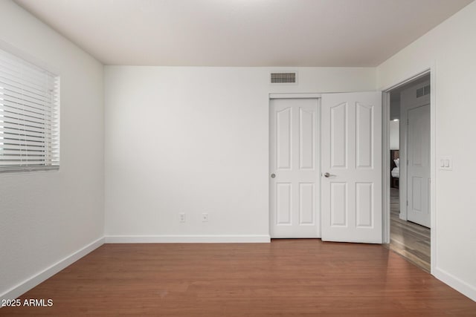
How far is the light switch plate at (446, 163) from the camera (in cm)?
241.8
